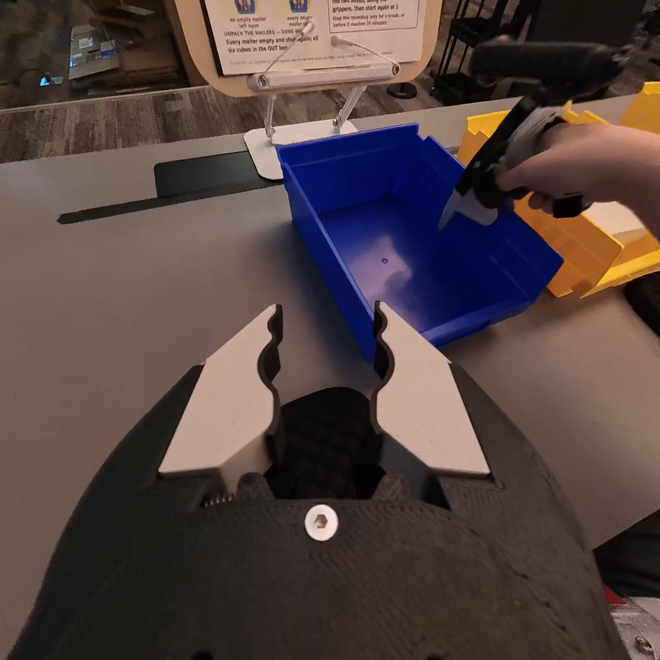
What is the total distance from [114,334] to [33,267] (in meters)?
0.166

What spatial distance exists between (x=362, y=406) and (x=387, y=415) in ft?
0.705

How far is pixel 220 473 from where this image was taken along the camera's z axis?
0.206ft

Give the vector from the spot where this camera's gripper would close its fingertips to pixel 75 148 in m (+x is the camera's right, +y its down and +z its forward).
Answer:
(-1.559, -1.097, 1.544)

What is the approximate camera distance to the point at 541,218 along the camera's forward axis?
361 millimetres

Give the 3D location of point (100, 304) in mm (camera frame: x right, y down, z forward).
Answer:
(-282, -32, 341)

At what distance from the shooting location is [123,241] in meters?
0.392

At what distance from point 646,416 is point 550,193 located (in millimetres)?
270

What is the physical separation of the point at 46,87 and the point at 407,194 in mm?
3198

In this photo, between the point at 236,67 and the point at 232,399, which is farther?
the point at 236,67

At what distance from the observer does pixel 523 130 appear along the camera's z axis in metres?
0.261

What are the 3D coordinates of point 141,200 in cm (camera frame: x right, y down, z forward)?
(-29.7, -20.4, 43.6)

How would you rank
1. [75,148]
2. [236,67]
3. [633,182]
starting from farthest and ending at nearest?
[75,148] → [236,67] → [633,182]

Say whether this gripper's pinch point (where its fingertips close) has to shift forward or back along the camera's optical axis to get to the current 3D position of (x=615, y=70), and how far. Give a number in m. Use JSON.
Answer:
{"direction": "forward", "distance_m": 0.070}

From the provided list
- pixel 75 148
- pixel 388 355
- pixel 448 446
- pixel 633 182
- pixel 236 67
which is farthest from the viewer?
pixel 75 148

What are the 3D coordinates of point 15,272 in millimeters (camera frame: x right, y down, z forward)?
(-404, -74, 356)

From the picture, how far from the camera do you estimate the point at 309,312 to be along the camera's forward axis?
1.154 ft

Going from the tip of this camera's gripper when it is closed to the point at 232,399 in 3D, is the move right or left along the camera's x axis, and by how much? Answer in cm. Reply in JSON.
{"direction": "left", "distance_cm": 2.8}

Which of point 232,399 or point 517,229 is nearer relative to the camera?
point 232,399

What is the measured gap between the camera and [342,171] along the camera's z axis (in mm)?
402

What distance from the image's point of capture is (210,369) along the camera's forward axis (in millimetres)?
91

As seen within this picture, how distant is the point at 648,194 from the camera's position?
21.5 centimetres

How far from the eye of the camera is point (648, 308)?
36.6 centimetres

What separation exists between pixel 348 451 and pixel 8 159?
8.489 ft

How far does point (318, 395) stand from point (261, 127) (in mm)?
2236

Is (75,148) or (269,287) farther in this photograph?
(75,148)

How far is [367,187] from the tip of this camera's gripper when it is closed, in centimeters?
36.4
